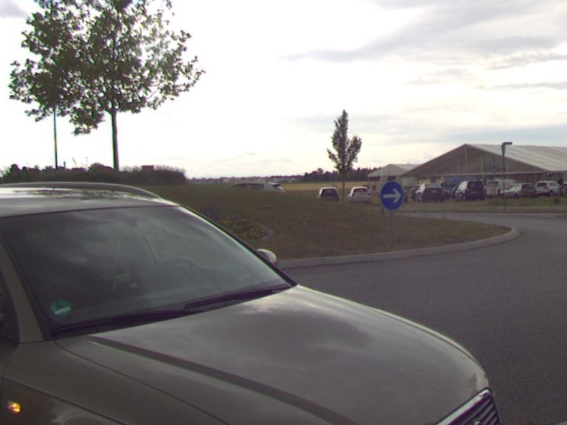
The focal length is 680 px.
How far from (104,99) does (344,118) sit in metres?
21.2

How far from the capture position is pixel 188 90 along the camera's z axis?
21.1 meters

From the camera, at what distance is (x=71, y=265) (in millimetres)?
4652

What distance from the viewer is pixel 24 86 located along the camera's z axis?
20147mm

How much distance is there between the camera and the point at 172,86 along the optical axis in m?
23.0

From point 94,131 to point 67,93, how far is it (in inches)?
100

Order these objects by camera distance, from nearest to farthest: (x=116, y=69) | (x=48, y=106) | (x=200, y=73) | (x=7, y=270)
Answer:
(x=7, y=270) → (x=116, y=69) → (x=200, y=73) → (x=48, y=106)

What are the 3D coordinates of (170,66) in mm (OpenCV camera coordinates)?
(-3468, -4451, 21434)

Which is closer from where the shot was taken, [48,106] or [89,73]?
[89,73]

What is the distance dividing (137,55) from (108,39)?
1948 mm

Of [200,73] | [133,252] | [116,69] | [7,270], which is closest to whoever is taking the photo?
[133,252]

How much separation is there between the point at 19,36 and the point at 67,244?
19.7m

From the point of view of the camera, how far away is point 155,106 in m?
22.6

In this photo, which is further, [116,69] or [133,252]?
[116,69]

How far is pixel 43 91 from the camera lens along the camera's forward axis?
67.3 feet

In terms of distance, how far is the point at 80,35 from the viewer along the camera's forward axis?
2040cm

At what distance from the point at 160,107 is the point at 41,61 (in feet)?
14.9

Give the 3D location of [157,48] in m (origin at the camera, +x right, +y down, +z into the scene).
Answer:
(-3.89, -5.01, 21.55)

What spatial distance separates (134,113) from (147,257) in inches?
792

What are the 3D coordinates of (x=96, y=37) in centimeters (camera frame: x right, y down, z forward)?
(-621, -572, 2319)

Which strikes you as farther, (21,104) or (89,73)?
(21,104)

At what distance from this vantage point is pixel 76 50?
20526 millimetres

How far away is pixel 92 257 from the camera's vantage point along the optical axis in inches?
149
